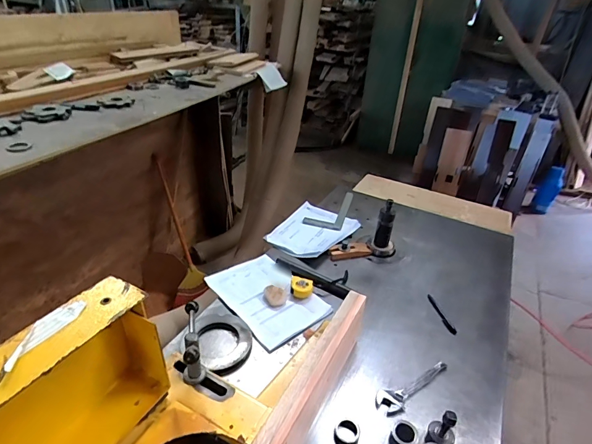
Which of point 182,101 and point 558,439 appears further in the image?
point 558,439

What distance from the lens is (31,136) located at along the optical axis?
2.977 feet

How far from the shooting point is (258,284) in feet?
3.339

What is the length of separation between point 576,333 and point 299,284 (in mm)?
2242

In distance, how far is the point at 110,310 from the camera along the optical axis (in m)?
0.438

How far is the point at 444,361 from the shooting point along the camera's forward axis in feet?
2.790

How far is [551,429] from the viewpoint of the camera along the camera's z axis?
1757 millimetres

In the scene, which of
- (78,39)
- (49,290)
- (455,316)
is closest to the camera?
(455,316)

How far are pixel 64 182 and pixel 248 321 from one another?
1094 millimetres

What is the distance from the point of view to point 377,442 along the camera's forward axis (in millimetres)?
675

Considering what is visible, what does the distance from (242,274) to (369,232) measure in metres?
0.541

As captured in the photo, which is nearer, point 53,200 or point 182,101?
point 182,101

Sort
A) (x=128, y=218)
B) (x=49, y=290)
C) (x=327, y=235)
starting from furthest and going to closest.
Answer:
(x=128, y=218) > (x=49, y=290) > (x=327, y=235)

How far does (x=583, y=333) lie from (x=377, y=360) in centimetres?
221.7

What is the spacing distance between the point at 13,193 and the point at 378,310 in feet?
4.435

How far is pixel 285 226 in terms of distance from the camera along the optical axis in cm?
132.1

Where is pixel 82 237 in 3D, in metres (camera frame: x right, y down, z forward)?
(-1.013, 0.075, 1.743)

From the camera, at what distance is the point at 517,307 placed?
235.1cm

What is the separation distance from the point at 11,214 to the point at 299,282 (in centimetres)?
116.2

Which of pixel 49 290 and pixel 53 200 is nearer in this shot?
pixel 53 200

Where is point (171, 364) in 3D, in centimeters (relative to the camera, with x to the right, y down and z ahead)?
(-21.1, 24.2, 62.4)

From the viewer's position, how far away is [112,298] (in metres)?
0.452

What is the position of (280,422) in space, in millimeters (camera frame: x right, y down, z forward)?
(-23, 302, 554)
